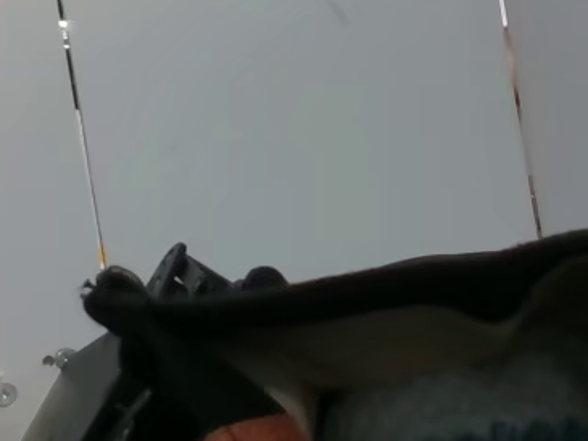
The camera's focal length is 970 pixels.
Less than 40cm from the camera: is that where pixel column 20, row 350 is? nope
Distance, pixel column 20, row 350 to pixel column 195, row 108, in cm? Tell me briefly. Pixel column 195, row 108 lies at a distance from pixel column 20, row 350 of about 24.1cm.
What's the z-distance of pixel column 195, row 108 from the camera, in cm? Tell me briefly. The camera sees pixel column 195, row 108 at a depth of 82.9cm.
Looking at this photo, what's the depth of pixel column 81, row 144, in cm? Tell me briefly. The distance from the camera to pixel column 81, row 144 is 80.4cm.
